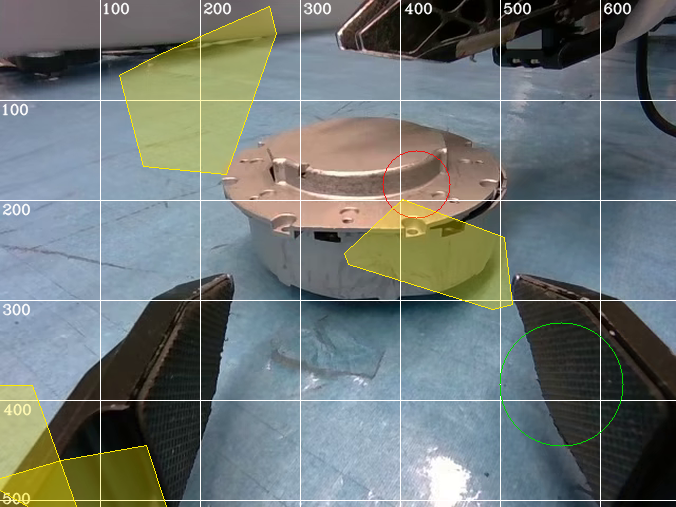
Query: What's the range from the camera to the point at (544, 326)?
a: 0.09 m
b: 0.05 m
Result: a
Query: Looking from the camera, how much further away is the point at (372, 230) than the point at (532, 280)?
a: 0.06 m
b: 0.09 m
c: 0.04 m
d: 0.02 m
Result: d
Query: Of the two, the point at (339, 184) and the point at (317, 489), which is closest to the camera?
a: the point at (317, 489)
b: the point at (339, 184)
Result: a
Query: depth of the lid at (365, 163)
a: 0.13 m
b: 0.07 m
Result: a
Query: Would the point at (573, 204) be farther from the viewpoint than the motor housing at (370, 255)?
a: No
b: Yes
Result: b
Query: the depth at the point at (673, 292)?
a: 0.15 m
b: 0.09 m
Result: a
